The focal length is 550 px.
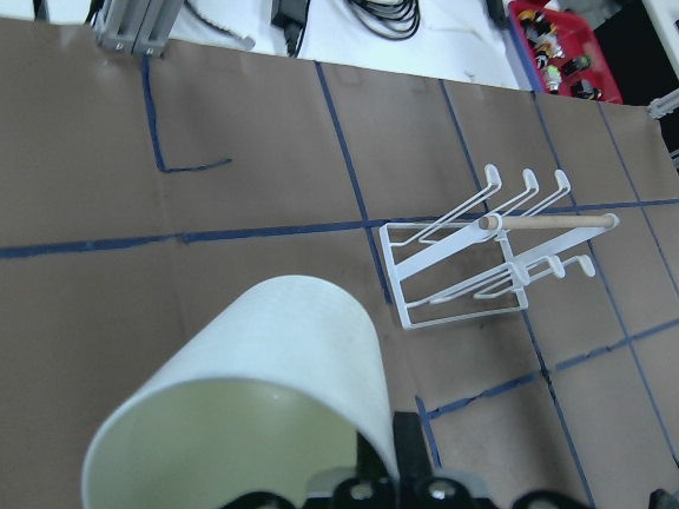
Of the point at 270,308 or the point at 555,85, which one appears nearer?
the point at 270,308

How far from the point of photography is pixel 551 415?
2.431 feet

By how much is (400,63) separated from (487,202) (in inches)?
12.17

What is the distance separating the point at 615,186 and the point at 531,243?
341mm

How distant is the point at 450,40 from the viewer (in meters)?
1.055

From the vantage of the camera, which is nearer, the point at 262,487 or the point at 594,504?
the point at 262,487

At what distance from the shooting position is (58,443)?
0.434 metres

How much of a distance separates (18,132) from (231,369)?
0.488 meters

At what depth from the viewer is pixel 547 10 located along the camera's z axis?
1239mm

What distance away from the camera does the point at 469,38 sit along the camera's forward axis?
109.4 cm

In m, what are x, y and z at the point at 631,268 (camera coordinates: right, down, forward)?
(0.532, 0.025, 0.985)

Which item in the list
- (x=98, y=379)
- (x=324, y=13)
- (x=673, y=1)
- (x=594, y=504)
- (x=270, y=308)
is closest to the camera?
(x=270, y=308)

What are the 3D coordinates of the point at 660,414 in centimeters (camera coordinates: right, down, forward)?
(52.2, 26.0, 87.6)

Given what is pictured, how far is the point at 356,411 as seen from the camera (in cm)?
12.7

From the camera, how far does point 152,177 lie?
554mm

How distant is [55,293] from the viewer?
47.1 centimetres

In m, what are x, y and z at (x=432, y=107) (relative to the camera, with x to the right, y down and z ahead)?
(0.142, -0.225, 0.833)

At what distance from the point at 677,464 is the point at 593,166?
538 millimetres

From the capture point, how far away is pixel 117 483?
0.456ft

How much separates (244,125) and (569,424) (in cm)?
59.0

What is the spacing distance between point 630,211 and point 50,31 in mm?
1006

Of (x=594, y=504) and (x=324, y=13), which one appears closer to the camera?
(x=594, y=504)

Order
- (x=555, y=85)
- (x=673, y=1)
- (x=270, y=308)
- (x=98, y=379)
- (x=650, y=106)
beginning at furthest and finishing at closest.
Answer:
(x=673, y=1), (x=650, y=106), (x=555, y=85), (x=98, y=379), (x=270, y=308)
